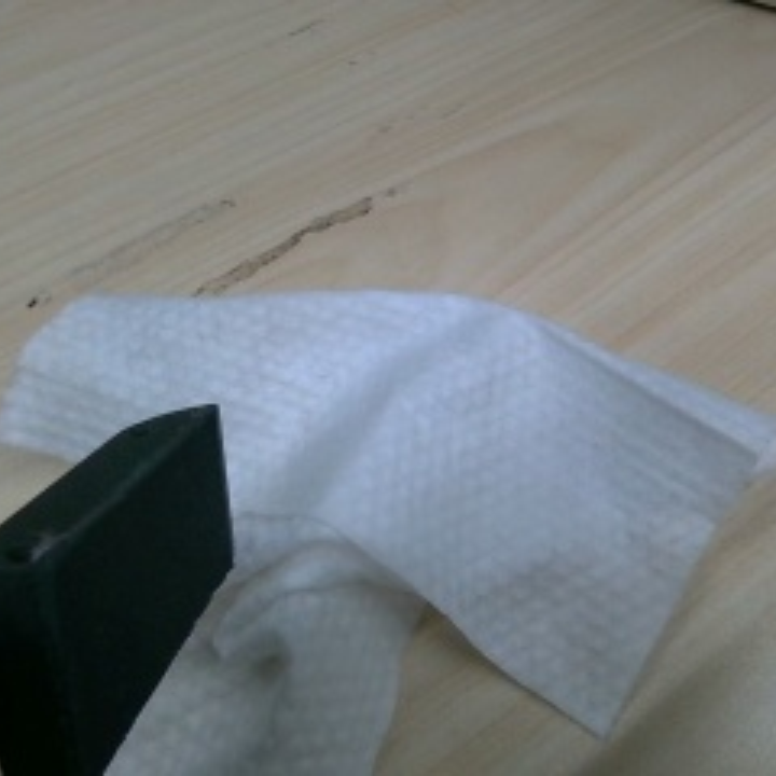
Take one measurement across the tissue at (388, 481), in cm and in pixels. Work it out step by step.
Real size ~ 8.3 cm
Opposite edges: (388, 292), (388, 725)
Apparent size = 725 - 292 = 433 px
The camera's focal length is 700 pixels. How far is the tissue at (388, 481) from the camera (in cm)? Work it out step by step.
Depth = focal length * real size / apparent size = 700 * 8.3 / 433 = 13.4 cm
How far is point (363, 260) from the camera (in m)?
0.177
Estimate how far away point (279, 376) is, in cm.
13.9
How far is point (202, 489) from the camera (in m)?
0.086
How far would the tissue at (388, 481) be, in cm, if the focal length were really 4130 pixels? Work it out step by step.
Depth = focal length * real size / apparent size = 4130 * 8.3 / 433 = 79.2 cm
